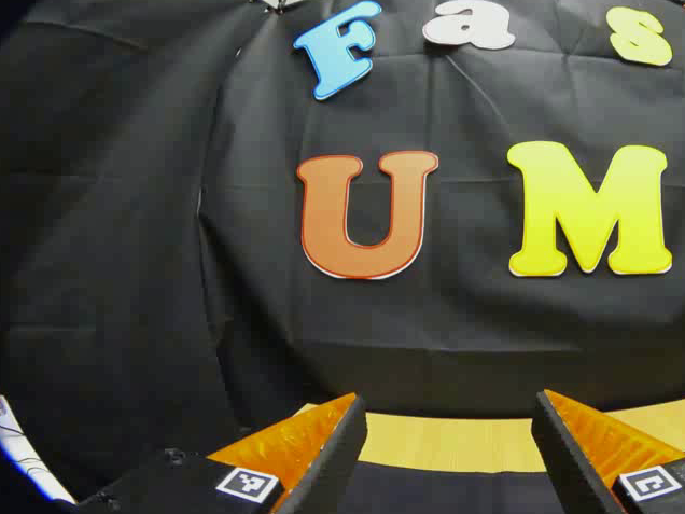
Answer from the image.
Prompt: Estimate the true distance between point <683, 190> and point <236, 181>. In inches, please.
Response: 39.0

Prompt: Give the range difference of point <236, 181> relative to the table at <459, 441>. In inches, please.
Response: 11.3

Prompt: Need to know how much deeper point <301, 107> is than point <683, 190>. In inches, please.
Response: 14.0

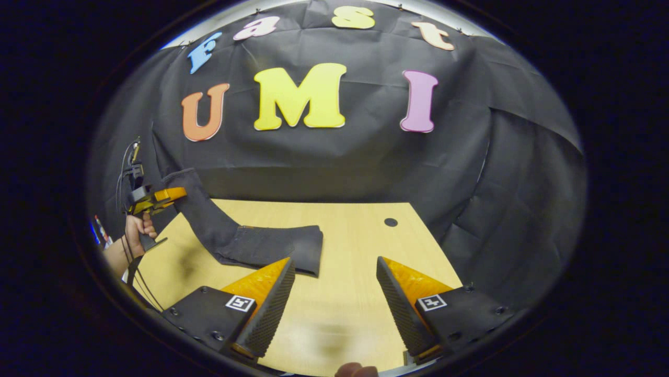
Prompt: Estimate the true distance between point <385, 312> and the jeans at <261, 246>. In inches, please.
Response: 15.8

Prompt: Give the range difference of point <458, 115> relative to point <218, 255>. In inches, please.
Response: 3.7

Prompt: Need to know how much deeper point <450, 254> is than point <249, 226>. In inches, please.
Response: 9.5

